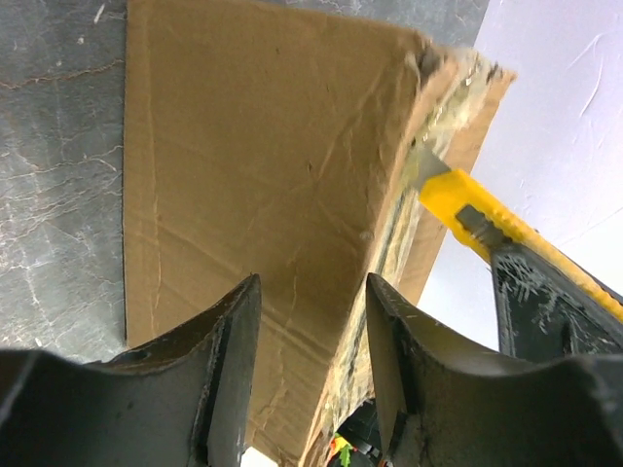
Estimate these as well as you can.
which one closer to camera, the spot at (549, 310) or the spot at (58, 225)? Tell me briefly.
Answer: The closer one is the spot at (549, 310).
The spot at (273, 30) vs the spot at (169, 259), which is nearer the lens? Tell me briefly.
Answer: The spot at (273, 30), by the look of it.
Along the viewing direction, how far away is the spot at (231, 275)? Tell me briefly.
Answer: Estimated at 6.3 inches.
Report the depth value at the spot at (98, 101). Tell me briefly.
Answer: Roughly 6.5 inches from the viewpoint.
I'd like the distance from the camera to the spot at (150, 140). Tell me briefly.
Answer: Somewhere near 6.6 inches.
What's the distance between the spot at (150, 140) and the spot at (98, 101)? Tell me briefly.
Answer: My estimate is 1.1 inches.
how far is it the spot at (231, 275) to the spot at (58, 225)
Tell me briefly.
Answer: Somewhere around 3.4 inches.
